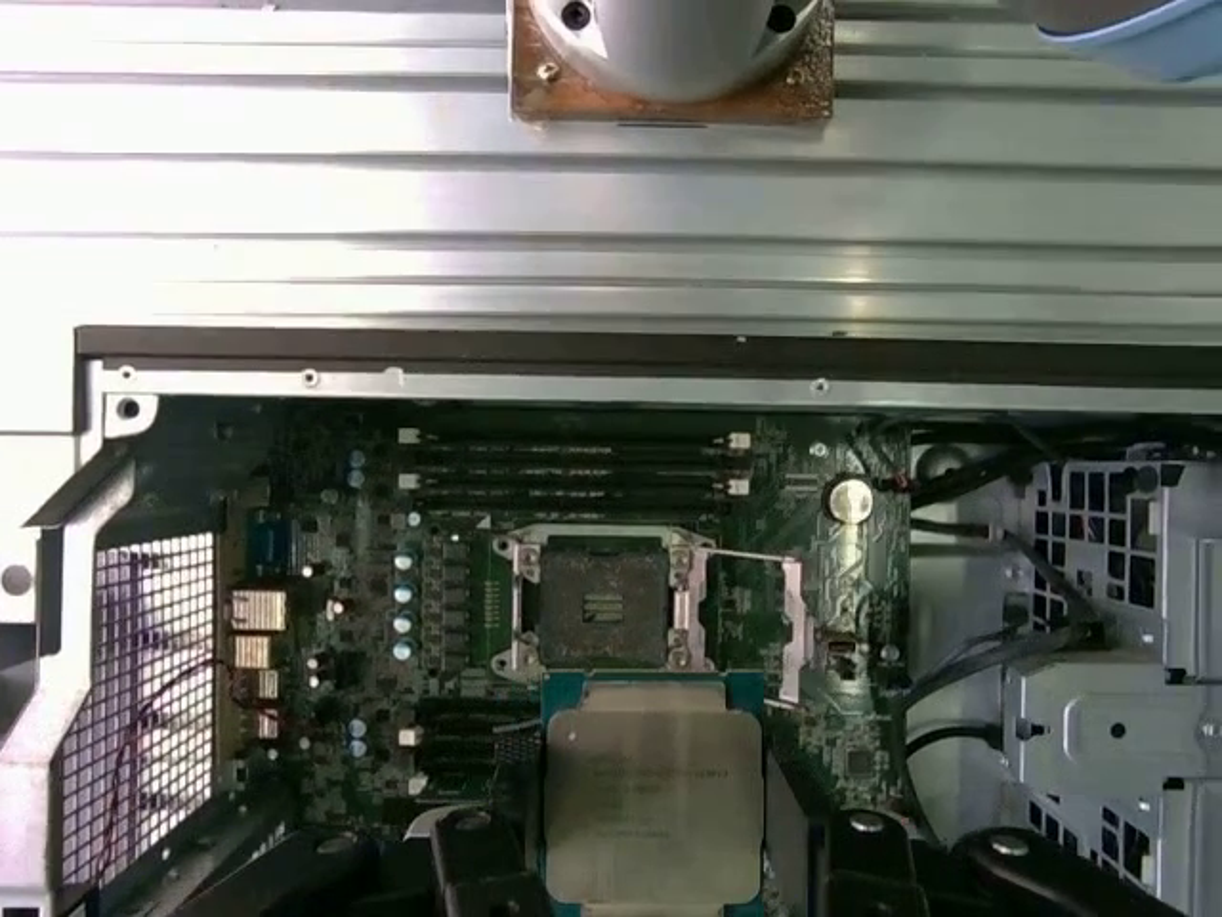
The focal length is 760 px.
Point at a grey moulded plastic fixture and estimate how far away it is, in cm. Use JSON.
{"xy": [646, 48], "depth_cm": 33.6}
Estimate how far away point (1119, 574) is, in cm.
29.9
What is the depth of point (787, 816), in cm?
12.9
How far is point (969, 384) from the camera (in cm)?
20.4
